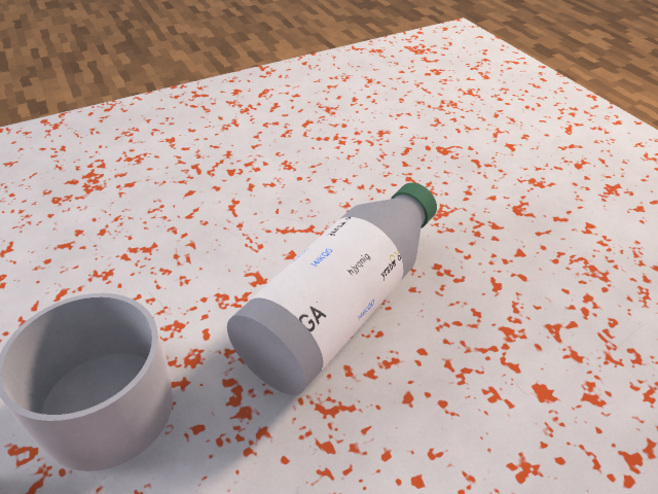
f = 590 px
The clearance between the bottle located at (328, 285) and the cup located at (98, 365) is 1.4 inches.
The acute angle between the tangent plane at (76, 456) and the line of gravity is 4 degrees.
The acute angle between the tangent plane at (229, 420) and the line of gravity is 90 degrees.
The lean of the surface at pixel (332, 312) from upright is 41 degrees.
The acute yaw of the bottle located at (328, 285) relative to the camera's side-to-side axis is 54 degrees.
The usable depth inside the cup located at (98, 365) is 1.8 inches.
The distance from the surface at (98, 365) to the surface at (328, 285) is 5.5 inches.
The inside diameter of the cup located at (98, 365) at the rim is 2.7 inches.
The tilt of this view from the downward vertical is 47 degrees.
